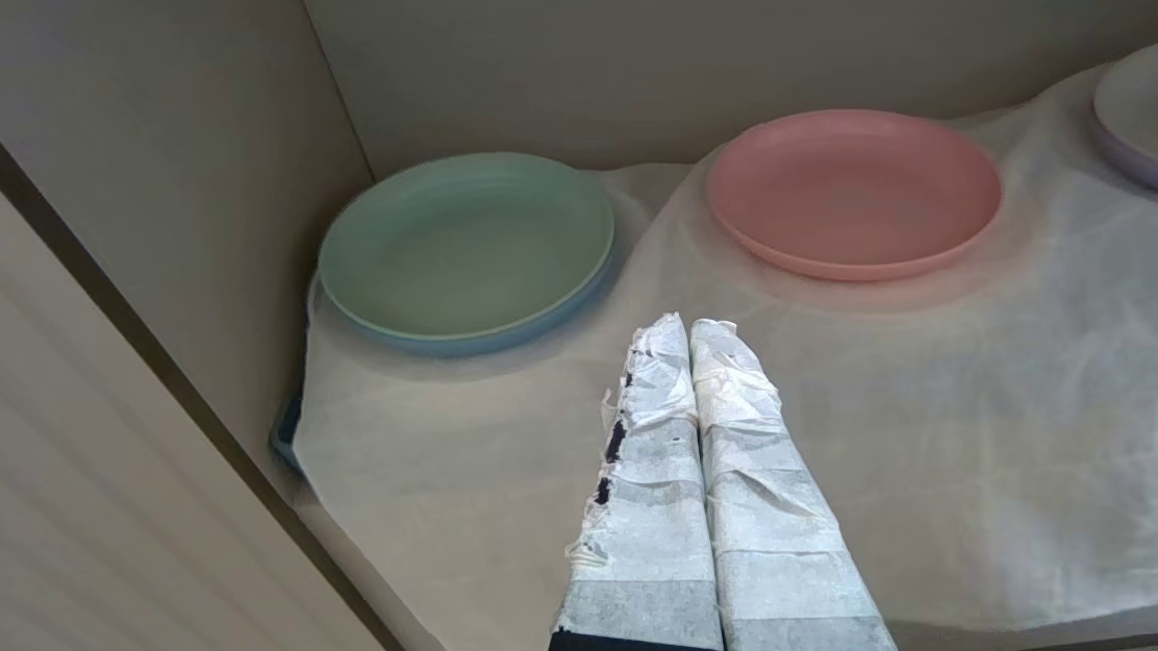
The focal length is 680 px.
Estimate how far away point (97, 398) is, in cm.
32.5
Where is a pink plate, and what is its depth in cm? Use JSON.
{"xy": [854, 191], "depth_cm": 49.2}
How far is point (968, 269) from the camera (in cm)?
41.7
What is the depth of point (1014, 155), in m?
0.476
